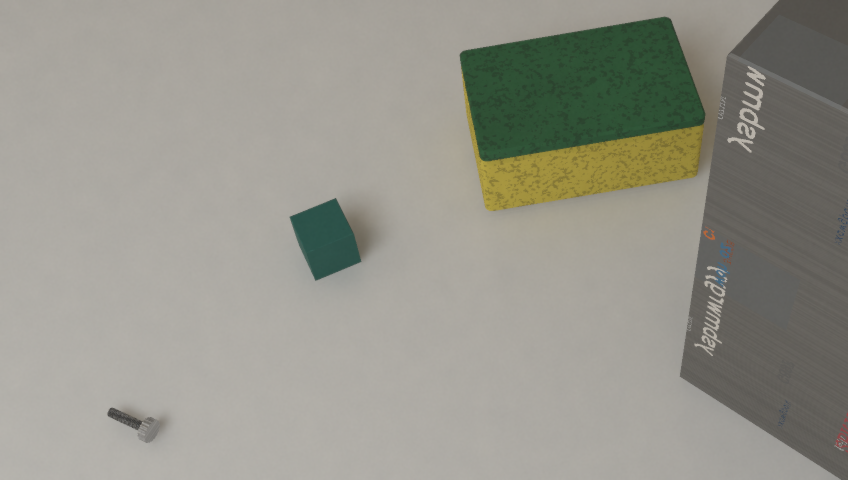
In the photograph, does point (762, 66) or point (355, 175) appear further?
point (355, 175)

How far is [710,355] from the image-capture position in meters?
0.418

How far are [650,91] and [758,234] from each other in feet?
0.465

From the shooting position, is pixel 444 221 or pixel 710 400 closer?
pixel 710 400

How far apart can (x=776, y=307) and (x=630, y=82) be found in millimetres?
145

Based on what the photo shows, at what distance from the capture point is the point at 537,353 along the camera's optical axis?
0.459 meters

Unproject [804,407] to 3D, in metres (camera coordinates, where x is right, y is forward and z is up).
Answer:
(0.130, 0.399, -0.057)

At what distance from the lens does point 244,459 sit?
0.446 meters

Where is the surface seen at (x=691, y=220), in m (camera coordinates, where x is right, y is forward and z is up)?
(0.112, 0.488, 0.008)

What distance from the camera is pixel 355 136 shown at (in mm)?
535

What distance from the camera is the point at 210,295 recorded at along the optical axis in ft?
1.614

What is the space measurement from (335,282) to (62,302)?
0.387 ft

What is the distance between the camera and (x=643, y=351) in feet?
1.491

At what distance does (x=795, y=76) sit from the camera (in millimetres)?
297

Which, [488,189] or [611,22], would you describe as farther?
[611,22]

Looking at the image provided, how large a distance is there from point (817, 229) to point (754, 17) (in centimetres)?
25.0

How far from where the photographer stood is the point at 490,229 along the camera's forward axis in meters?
0.496

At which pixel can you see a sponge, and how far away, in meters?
(582, 113), 0.475 meters

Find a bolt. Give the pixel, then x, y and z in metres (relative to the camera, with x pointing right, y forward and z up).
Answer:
(143,427), at (-0.108, 0.448, -0.072)
